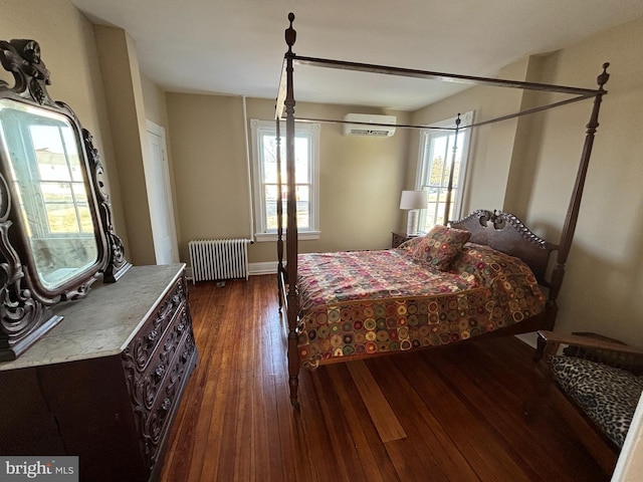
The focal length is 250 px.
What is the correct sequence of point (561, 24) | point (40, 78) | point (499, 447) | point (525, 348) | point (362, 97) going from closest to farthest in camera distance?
point (40, 78) < point (499, 447) < point (561, 24) < point (525, 348) < point (362, 97)

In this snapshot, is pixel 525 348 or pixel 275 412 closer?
pixel 275 412

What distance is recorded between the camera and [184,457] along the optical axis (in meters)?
1.38

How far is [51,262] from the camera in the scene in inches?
46.8

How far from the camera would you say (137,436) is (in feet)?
3.60

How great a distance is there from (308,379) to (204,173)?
2987mm

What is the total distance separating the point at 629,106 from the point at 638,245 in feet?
3.13

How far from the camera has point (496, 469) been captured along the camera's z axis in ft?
4.38

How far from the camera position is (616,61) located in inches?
70.3

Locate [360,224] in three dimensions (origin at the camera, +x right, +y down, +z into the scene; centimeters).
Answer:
(65, -28, 426)

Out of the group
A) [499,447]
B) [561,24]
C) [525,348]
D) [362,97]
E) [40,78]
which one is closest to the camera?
[40,78]

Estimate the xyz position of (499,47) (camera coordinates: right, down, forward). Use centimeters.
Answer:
(146, -158, 206)

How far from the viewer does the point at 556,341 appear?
1448mm

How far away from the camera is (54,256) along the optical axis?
1.21 meters

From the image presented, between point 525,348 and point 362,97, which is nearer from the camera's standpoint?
point 525,348

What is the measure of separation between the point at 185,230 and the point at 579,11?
433 centimetres

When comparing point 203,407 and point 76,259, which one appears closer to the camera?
point 76,259

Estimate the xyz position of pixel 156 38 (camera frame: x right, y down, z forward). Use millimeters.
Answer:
(-1299, -1592, 1985)

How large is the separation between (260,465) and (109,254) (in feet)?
4.96

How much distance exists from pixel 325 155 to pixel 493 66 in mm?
2184

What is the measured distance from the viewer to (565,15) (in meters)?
1.66

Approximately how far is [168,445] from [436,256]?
2.43 m

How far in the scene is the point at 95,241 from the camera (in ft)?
4.96
